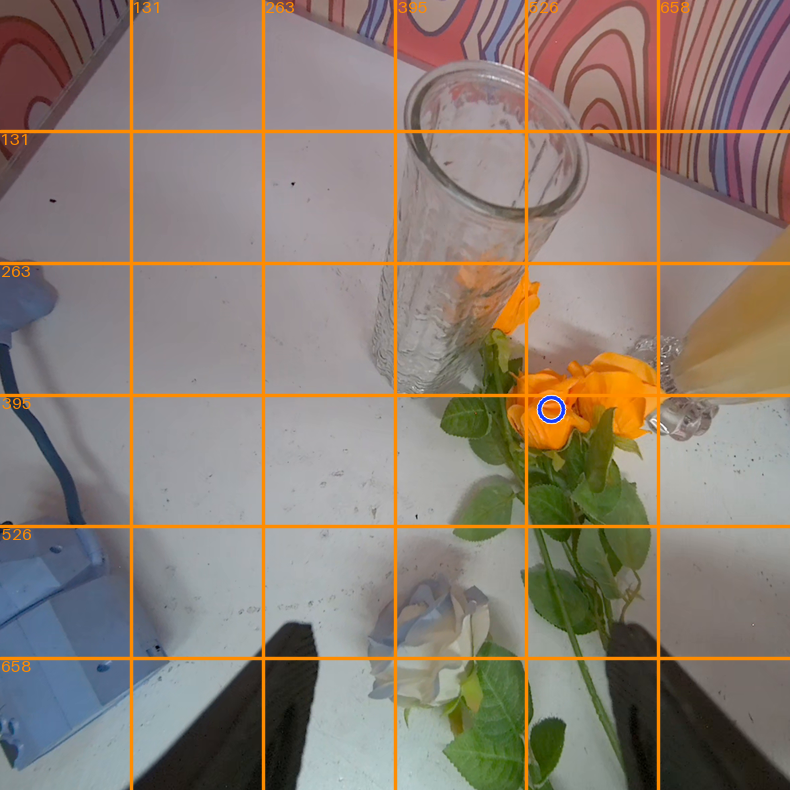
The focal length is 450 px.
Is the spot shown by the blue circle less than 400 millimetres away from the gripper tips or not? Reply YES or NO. YES
